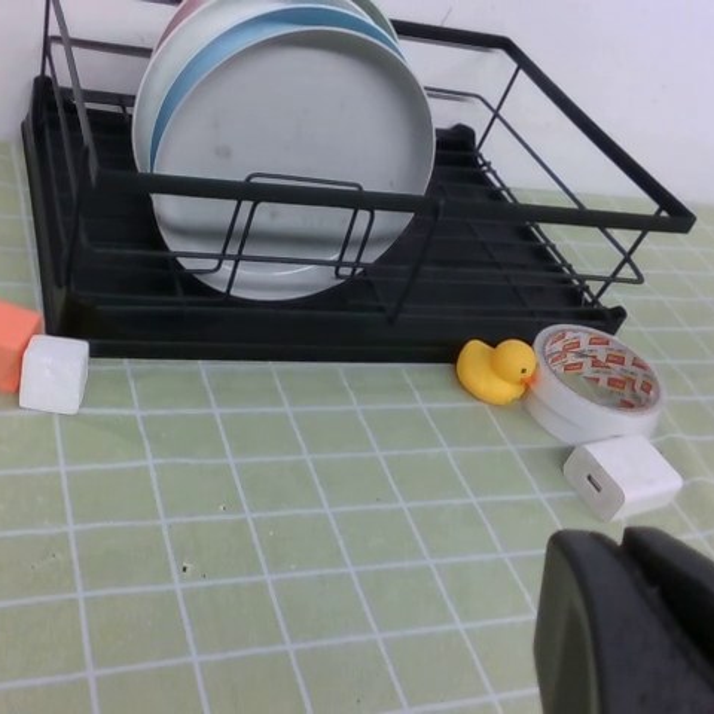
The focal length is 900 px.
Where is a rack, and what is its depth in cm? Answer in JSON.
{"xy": [479, 268], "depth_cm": 73.8}
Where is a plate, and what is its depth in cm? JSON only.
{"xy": [307, 92], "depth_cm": 58.5}
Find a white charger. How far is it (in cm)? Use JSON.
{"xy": [624, 479], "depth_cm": 54.7}
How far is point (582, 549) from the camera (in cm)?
10.4
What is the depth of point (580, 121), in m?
0.73
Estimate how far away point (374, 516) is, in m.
0.51
